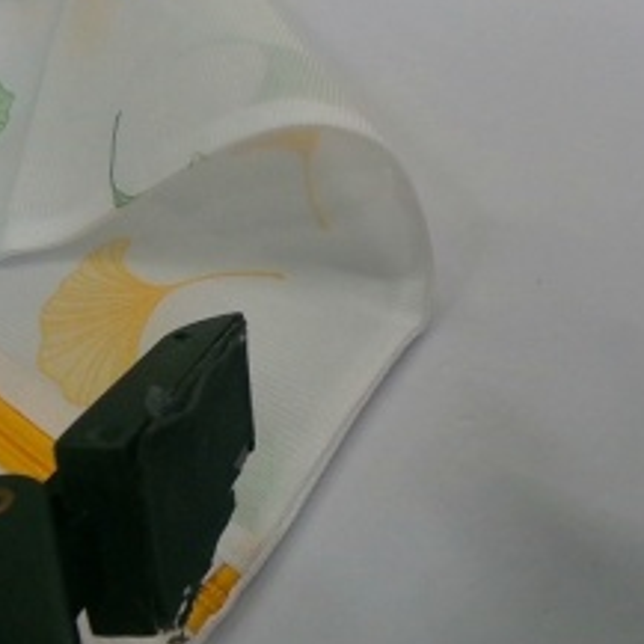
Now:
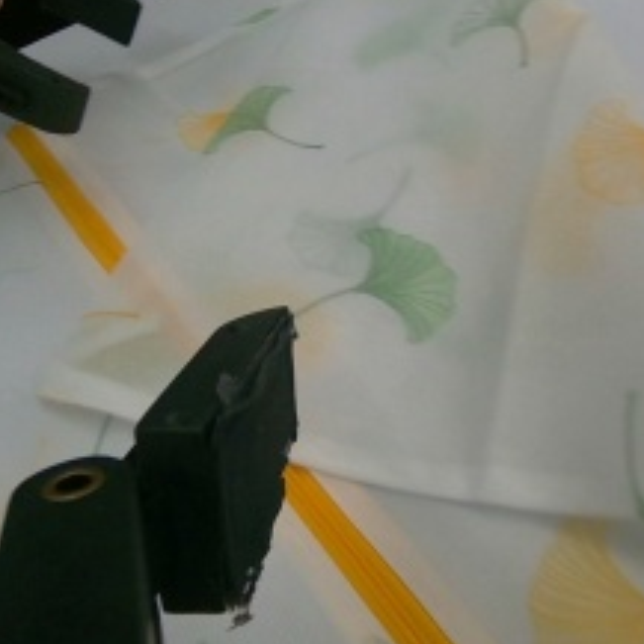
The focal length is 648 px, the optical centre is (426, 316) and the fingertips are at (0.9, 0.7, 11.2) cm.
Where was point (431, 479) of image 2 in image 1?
out of view
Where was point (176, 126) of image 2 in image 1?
out of view
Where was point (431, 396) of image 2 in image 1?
out of view
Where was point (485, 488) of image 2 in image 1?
[5, 241]
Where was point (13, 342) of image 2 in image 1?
out of view
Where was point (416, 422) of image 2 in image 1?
out of view
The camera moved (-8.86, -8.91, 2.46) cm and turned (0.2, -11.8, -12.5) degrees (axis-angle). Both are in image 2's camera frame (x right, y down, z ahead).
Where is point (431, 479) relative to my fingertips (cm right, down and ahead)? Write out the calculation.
In image 1: out of view, so can't triangulate
Depth ≈ 18.6 cm
Right of the camera = (x - centre x) · depth / focal length = (431 - 426) · 18.6 / 648 = 0.1 cm
Down from the camera = (y - centre y) · depth / focal length = (479 - 316) · 18.6 / 648 = 4.7 cm
Offset = (right, down, depth) - fingertips = (0.1, 4.7, 18.6) - (0.9, 0.7, 11.2) = (-0.8, 4.0, 7.4) cm
Between the fingers? no
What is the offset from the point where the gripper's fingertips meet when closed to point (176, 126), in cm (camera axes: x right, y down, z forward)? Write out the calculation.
In image 1: out of view, so can't triangulate
Depth ≈ 30.4 cm
Right of the camera = (x - centre x) · depth / focal length = (176 - 426) · 30.4 / 648 = -11.7 cm
Down from the camera = (y - centre y) · depth / focal length = (126 - 316) · 30.4 / 648 = -8.9 cm
Offset = (right, down, depth) - fingertips = (-11.7, -8.9, 30.4) - (0.9, 0.7, 11.2) = (-12.6, -9.6, 19.2) cm
Between the fingers? no
